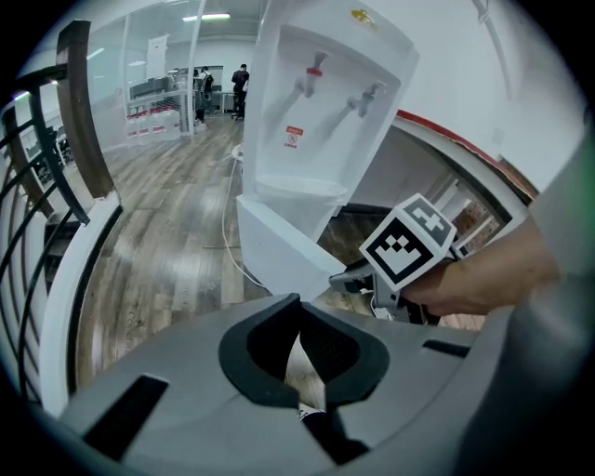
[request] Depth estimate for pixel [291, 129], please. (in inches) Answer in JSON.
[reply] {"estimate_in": 9.4}
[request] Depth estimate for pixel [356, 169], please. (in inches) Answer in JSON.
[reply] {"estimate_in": 12.7}
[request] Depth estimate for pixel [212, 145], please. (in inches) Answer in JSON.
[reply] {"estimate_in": 57.9}
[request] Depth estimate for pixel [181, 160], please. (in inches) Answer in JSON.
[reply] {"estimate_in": 43.9}
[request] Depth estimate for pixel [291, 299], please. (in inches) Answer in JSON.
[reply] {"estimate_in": 3.7}
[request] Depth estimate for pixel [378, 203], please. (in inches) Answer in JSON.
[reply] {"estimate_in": 40.5}
